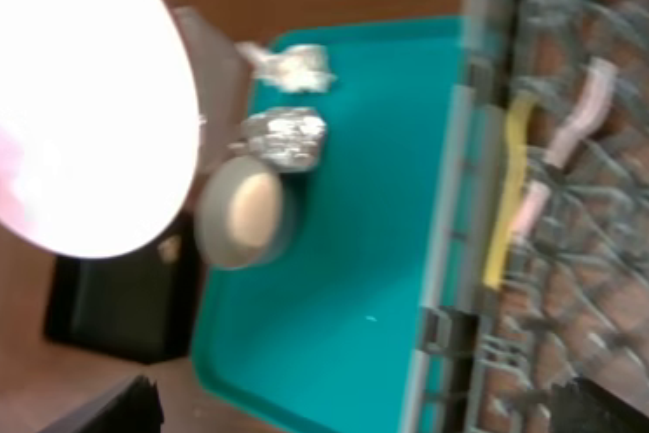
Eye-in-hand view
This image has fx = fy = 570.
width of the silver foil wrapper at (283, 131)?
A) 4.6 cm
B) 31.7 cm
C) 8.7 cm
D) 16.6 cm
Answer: C) 8.7 cm
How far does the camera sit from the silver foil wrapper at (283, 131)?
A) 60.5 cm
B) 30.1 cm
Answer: A) 60.5 cm
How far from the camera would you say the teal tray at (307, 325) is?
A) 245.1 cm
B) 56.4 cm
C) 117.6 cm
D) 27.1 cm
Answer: B) 56.4 cm
